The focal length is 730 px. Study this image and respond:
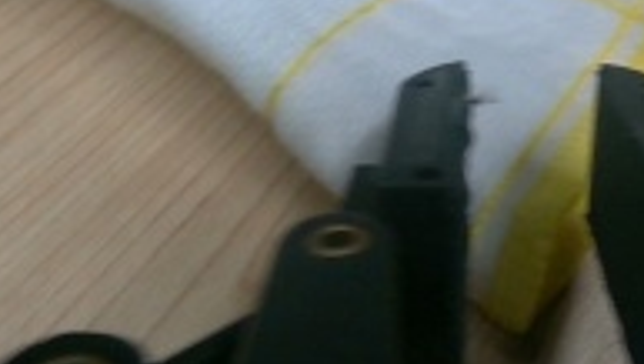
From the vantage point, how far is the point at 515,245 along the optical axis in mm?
92

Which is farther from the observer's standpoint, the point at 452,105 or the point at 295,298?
the point at 452,105

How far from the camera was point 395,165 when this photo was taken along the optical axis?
0.078 metres

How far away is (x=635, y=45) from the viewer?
0.111m

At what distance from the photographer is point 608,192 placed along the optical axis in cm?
8.4

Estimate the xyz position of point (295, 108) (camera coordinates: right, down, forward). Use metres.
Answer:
(-0.003, -0.011, 0.105)

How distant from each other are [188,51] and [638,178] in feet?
0.284

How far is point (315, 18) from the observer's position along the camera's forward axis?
4.41 inches

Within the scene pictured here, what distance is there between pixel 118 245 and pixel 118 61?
35 millimetres

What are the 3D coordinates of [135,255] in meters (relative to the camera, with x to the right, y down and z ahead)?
(-0.027, 0.011, 0.119)

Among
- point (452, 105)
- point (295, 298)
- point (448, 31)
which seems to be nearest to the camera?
point (295, 298)

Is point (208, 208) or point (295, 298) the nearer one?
point (295, 298)

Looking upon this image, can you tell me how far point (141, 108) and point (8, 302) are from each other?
1.40 inches

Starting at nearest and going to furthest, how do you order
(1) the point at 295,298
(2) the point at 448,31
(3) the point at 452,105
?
(1) the point at 295,298 < (3) the point at 452,105 < (2) the point at 448,31

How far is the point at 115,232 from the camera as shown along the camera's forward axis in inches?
4.78

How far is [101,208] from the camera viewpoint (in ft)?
0.404

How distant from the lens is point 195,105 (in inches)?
5.13

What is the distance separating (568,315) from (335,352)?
5.3 cm

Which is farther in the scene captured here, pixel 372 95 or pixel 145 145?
pixel 145 145

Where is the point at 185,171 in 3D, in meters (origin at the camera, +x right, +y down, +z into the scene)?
(-0.022, -0.002, 0.125)

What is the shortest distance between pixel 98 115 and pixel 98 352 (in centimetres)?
7.3

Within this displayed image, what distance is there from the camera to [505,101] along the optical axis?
104 mm

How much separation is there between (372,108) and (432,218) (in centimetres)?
3.0
